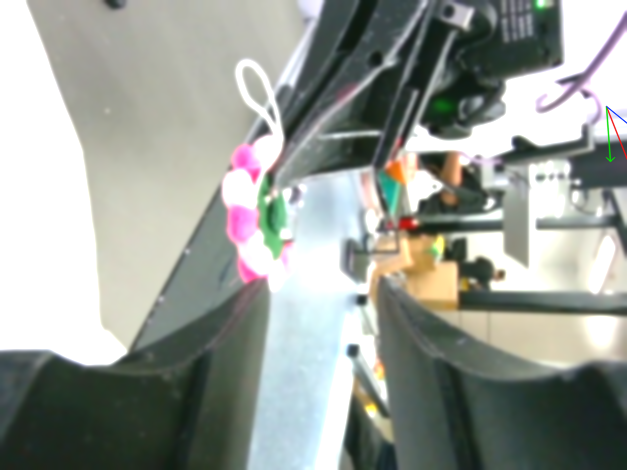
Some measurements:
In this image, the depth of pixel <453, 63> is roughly 265 mm.
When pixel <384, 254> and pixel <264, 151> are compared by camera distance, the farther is pixel <384, 254>.
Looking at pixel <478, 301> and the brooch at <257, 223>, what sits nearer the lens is the brooch at <257, 223>.
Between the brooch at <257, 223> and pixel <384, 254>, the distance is 874 mm.
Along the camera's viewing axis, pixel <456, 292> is 4019 mm out.
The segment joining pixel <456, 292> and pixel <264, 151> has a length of 4171 mm.
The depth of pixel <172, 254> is 352 mm.
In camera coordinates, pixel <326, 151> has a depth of 209 mm.
